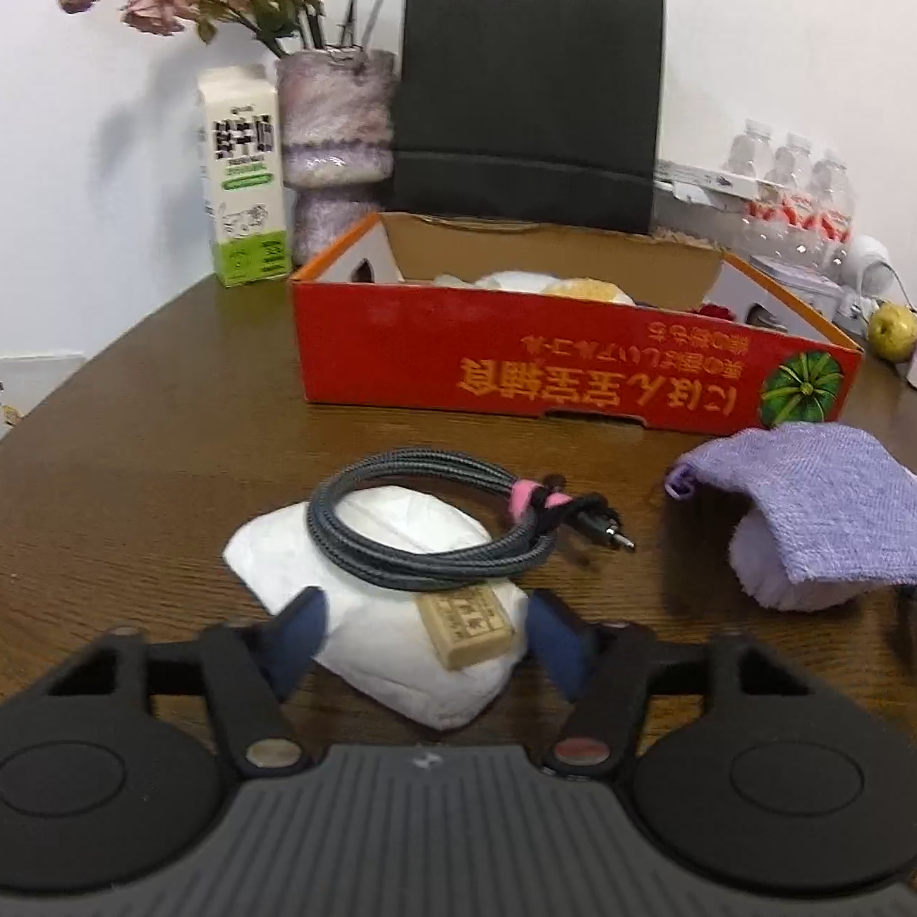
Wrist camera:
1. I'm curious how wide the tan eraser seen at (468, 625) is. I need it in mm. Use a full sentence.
The real-world width of the tan eraser seen at (468, 625) is close to 25 mm.
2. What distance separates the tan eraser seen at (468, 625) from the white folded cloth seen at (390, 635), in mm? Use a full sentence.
The tan eraser seen at (468, 625) and the white folded cloth seen at (390, 635) sit about 25 mm from each other.
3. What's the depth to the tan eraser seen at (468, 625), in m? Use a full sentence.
The tan eraser seen at (468, 625) appears at a camera distance of 0.151 m.
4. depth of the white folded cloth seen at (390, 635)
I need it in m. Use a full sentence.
In this image, the depth of the white folded cloth seen at (390, 635) is roughly 0.157 m.
